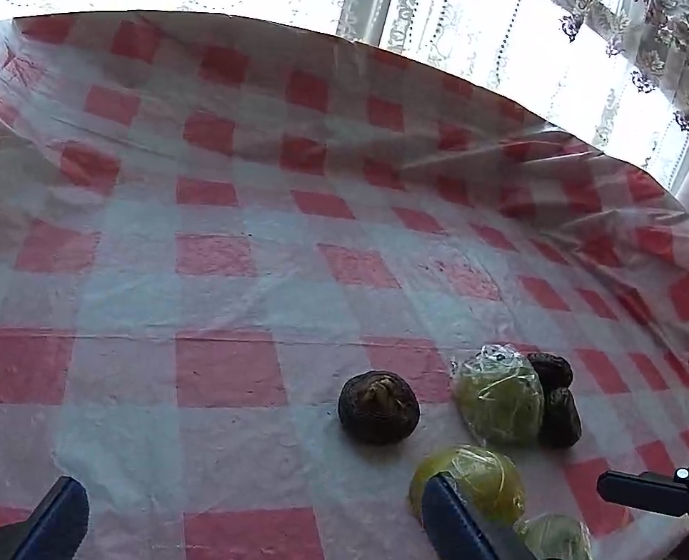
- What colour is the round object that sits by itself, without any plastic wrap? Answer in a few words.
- Dark brown
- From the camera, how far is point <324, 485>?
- 184 mm.
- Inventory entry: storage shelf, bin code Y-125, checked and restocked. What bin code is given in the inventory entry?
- The bin code is Y-125.
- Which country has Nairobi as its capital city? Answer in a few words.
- Kenya
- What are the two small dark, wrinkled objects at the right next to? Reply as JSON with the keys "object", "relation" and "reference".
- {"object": "two small dark wrinkled objects", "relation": "next to", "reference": "round green item wrapped in clear plastic"}
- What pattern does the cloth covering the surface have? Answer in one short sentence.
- The cloth has a checked pattern of squares.
